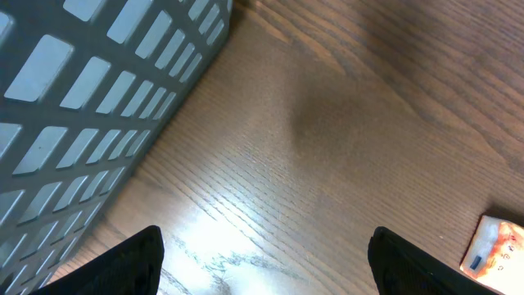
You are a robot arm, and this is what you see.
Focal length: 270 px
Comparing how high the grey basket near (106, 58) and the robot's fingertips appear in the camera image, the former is higher.
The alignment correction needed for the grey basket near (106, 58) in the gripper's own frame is 3 inches left and 2 inches up.
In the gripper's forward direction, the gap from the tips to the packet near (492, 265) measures 3 inches.
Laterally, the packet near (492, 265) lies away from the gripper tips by 7 inches right.
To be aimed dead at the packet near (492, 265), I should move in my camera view down.
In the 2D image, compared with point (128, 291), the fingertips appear higher.
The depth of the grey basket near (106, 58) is 5 inches.
